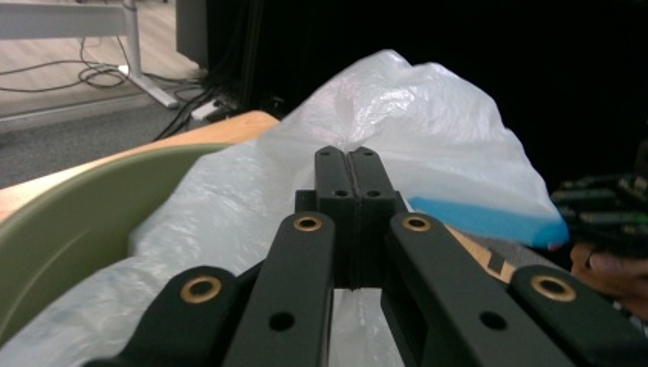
how far the point at x=43, y=147 from the bag near x=398, y=115
A. 2.45 meters
B. 1.61 meters
=> B
how far the point at x=19, y=71 from the point at x=589, y=184
A. 1.18 meters
B. 0.31 meters
C. 0.61 meters
D. 2.29 meters
=> D
how far the point at x=259, y=35 from the point at x=207, y=25
A. 0.34 meters
B. 0.23 meters
C. 0.16 meters
=> A
how far the point at x=326, y=68 from the point at x=164, y=61
A. 0.29 meters
B. 1.22 meters
C. 0.60 meters
=> B
What's the distance to the bag near x=398, y=115 from the camera position?
A. 0.10 meters
B. 0.16 meters
C. 0.25 meters
D. 0.07 meters
=> B
How much distance separates the camera from the point at x=326, y=68?
A. 1.51 meters
B. 2.80 meters
C. 9.59 meters
D. 5.19 meters
=> A
Which has more distance from the camera: the point at x=259, y=35 or the point at x=164, y=61?
A. the point at x=259, y=35
B. the point at x=164, y=61
=> B
